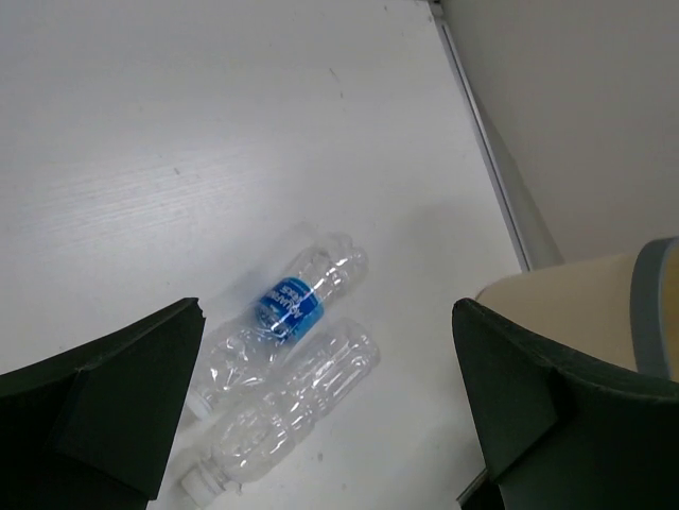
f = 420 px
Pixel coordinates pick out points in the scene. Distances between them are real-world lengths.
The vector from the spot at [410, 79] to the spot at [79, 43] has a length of 0.43 meters.
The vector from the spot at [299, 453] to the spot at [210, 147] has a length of 0.33 meters.
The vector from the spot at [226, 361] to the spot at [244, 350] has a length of 0.02 meters.
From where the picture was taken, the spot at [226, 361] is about 0.40 meters away.
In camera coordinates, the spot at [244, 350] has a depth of 0.41 meters.
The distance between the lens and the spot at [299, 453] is 0.43 meters.
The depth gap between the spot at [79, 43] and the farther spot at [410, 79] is 0.25 meters.
